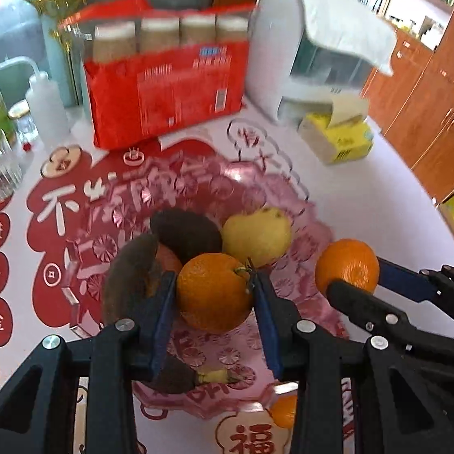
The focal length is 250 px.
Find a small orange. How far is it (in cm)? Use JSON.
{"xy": [284, 411], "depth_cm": 18.3}
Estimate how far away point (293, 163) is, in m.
0.412
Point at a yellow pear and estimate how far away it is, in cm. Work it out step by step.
Location: (255, 239)
Opposite edges: (222, 247), (291, 230)
Span in the image = sqrt((291 - 222)^2 + (247 - 230)^2) = 71 px
True span: about 7.2 cm
Distance from the camera = focal length * true span / span in the image = 250 * 7.2 / 71 = 25.4 cm
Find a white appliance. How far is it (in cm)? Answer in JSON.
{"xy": [294, 74], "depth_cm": 36.1}
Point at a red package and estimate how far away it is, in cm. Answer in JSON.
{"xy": [164, 99], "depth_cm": 34.1}
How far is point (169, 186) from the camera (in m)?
0.293
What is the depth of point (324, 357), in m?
0.060
